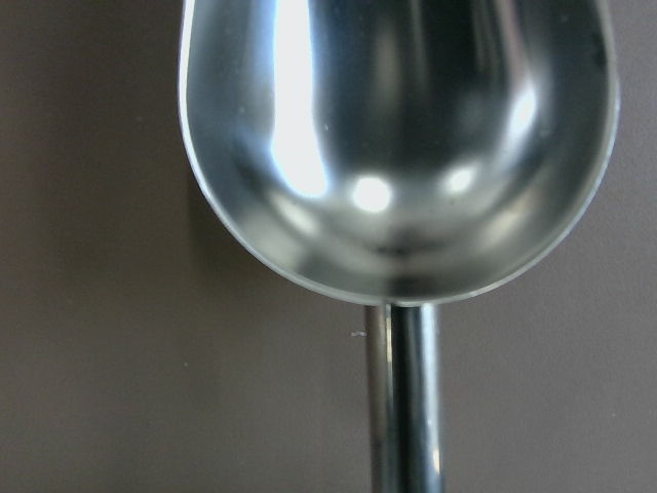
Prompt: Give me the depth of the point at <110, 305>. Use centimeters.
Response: 15.5

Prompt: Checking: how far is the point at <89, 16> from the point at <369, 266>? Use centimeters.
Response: 10.8

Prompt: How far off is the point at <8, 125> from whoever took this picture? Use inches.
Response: 5.6

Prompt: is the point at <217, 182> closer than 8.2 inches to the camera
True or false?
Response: true

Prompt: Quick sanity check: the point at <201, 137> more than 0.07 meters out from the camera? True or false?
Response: true

